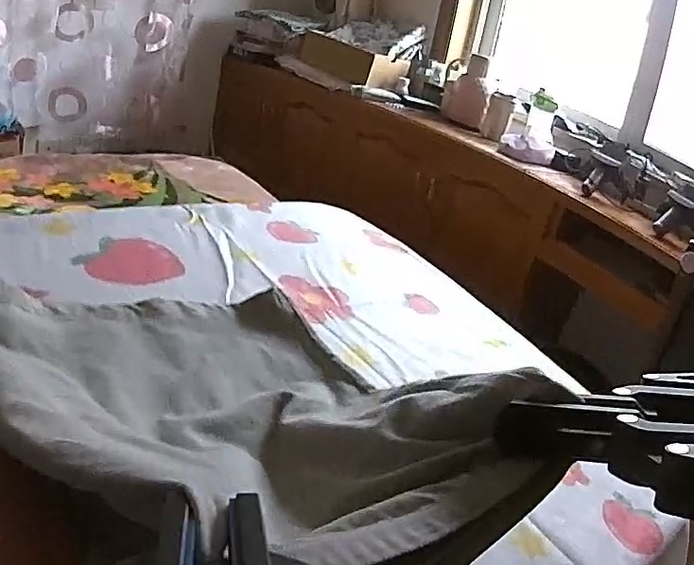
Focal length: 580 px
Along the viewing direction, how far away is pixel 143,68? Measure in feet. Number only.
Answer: 6.6
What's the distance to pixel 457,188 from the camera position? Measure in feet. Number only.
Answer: 5.2
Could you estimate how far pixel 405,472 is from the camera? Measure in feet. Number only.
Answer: 0.6
